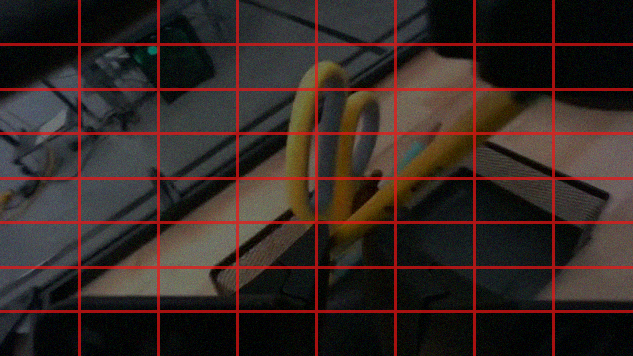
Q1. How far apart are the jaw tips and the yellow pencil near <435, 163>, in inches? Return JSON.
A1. {"result_in": 2}

